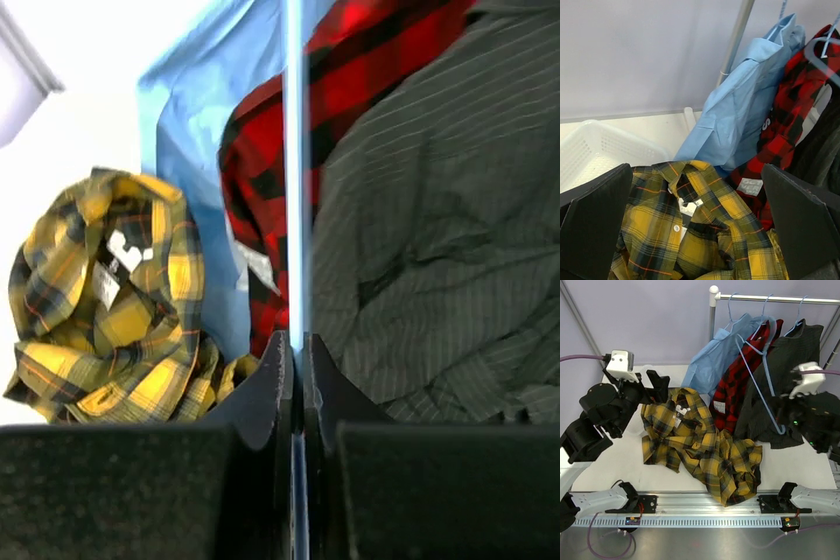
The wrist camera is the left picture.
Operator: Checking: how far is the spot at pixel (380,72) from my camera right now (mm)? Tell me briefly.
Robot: The distance between the lens and the spot at pixel (380,72) is 377 mm.
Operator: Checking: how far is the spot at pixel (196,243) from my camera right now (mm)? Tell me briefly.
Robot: The distance between the lens and the spot at pixel (196,243) is 511 mm.
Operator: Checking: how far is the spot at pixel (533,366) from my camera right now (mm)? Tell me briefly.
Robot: The distance between the lens and the spot at pixel (533,366) is 503 mm.
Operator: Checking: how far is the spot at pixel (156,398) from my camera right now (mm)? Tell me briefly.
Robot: The distance between the lens and the spot at pixel (156,398) is 455 mm.
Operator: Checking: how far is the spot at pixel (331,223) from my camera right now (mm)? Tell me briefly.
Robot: The distance between the lens and the spot at pixel (331,223) is 379 mm.
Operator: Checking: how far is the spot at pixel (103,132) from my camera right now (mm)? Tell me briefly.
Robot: The distance between the lens and the spot at pixel (103,132) is 823 mm.
